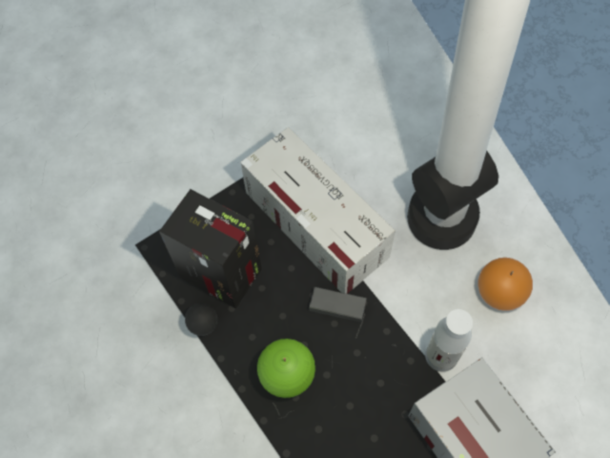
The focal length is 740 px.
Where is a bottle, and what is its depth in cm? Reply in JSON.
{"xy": [449, 341], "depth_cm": 86.0}
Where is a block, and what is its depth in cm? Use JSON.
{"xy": [337, 304], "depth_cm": 98.3}
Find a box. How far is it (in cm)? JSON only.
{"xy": [317, 210], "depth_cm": 96.2}
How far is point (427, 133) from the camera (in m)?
1.12
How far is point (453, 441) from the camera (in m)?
0.85
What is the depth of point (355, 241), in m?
0.94
